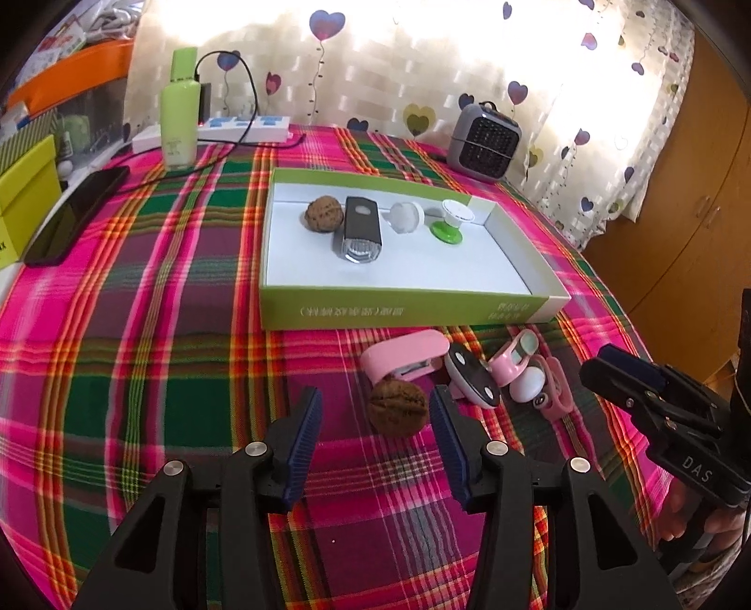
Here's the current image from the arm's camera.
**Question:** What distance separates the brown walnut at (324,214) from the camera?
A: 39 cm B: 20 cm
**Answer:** B

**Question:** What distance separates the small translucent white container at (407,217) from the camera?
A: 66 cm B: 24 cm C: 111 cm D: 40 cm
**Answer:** B

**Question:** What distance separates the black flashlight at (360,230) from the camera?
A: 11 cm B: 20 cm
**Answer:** B

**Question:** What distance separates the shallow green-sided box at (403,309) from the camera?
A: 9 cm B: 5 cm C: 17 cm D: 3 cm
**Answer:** C

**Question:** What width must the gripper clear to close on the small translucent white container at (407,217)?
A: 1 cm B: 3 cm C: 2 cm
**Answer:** B

